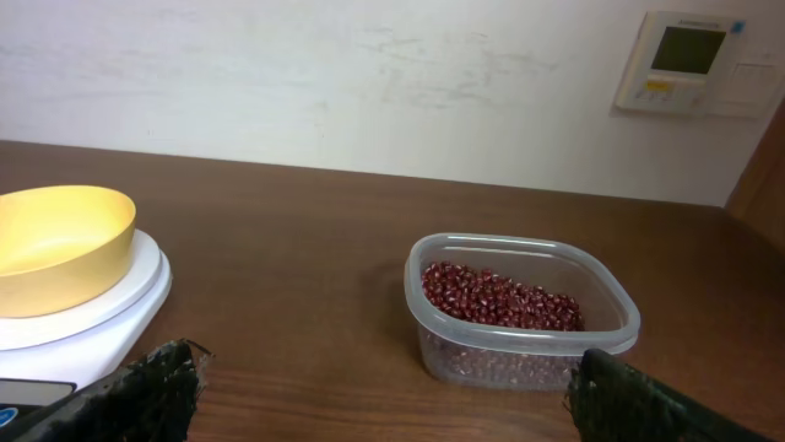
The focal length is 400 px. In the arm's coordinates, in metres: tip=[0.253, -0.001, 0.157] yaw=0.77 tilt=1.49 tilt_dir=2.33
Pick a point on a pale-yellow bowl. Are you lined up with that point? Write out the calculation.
Pale-yellow bowl: at (66, 222)
Spot straight below the gripper: below the image
Error right in the image ~ -0.263 m
Error up in the image ~ 0.219 m
Image right, in the arm's axes = (cos(yaw), sin(yaw)) = (cos(0.77), sin(0.77)) = (0.718, 0.696)
Image up, in the arm's axes = (-sin(yaw), cos(yaw)) = (-0.696, 0.718)
Move = error right * image right + error up * image up = -0.263 * (0.718, 0.696) + 0.219 * (-0.696, 0.718) = (-0.341, -0.026) m
Target = tip + move = (0.253, -0.001) + (-0.341, -0.026) = (-0.088, -0.027) m
Distance to move = sqrt((-0.341)**2 + (-0.026)**2) = 0.342 m
Lined up (within 0.02 m)? 0.342 >= 0.02, so no
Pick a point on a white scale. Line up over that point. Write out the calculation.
White scale: at (66, 345)
Spot straight below the gripper: below the image
Error right in the image ~ -0.206 m
Error up in the image ~ 0.123 m
Image right, in the arm's axes = (cos(yaw), sin(yaw)) = (cos(0.77), sin(0.77)) = (0.718, 0.696)
Image up, in the arm's axes = (-sin(yaw), cos(yaw)) = (-0.696, 0.718)
Move = error right * image right + error up * image up = -0.206 * (0.718, 0.696) + 0.123 * (-0.696, 0.718) = (-0.234, -0.055) m
Target = tip + move = (0.253, -0.001) + (-0.234, -0.055) = (0.019, -0.056) m
Distance to move = sqrt((-0.234)**2 + (-0.055)**2) = 0.240 m
Lined up before the move (within 0.02 m)? 0.240 >= 0.02, so no
